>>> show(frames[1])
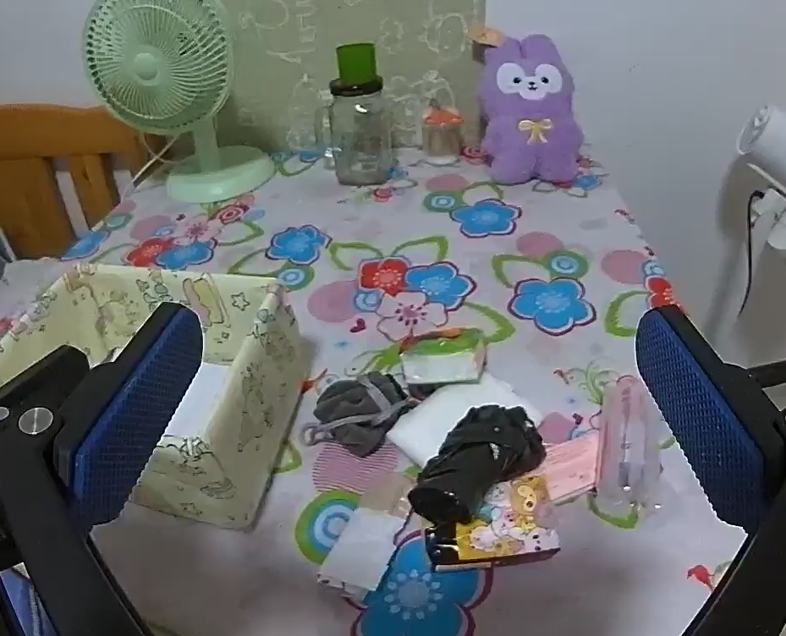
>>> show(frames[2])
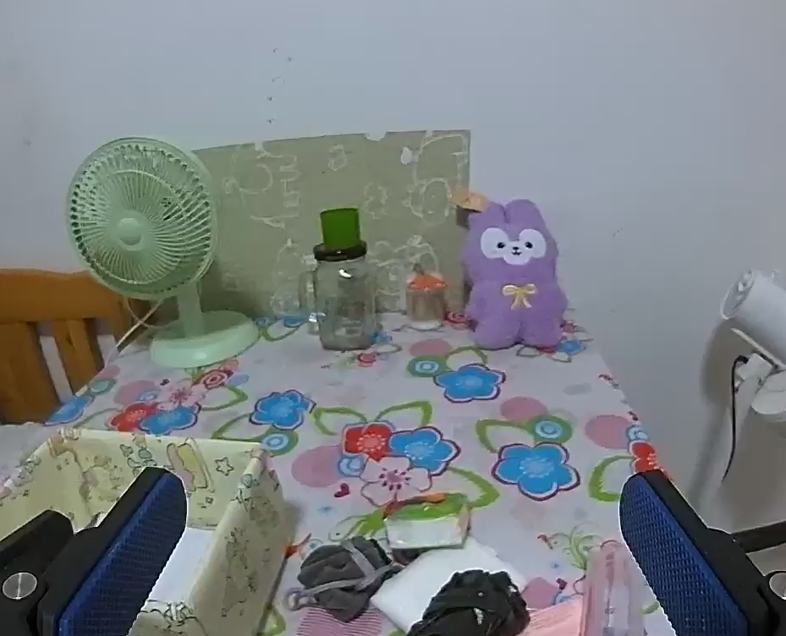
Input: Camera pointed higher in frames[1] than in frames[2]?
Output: No.
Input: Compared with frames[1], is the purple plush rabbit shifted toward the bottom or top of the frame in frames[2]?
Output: Bottom.
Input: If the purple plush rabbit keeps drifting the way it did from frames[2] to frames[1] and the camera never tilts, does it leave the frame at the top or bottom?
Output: Top.
